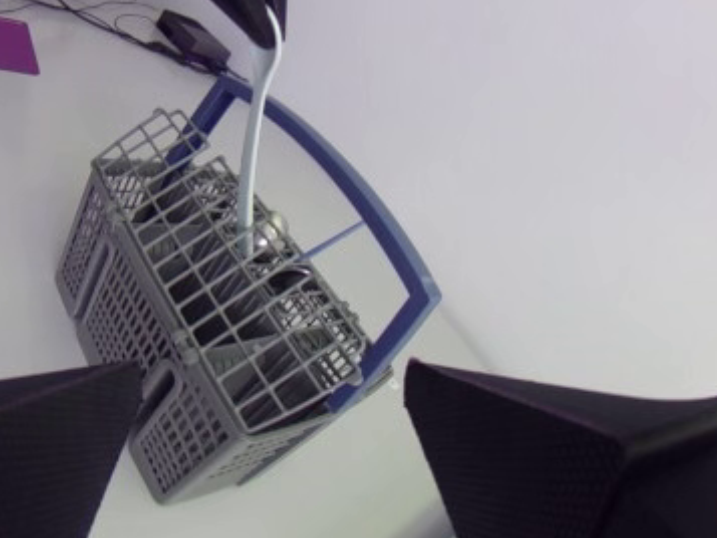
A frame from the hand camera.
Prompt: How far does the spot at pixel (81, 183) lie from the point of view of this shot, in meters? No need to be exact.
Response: approx. 0.42 m

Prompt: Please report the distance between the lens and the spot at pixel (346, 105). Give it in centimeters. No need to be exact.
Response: approx. 90 cm

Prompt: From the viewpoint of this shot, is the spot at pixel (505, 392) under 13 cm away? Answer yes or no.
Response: yes

